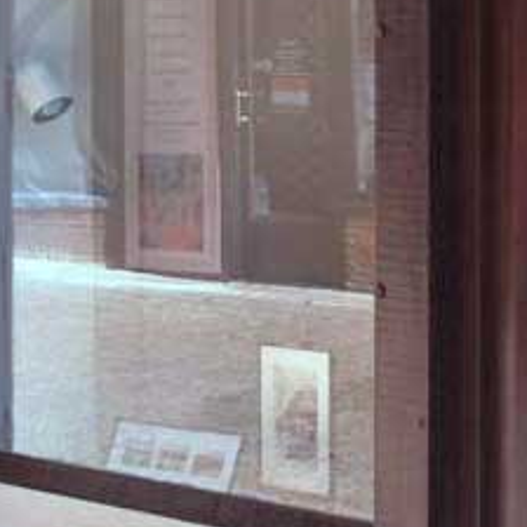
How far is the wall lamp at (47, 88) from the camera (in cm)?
628.5
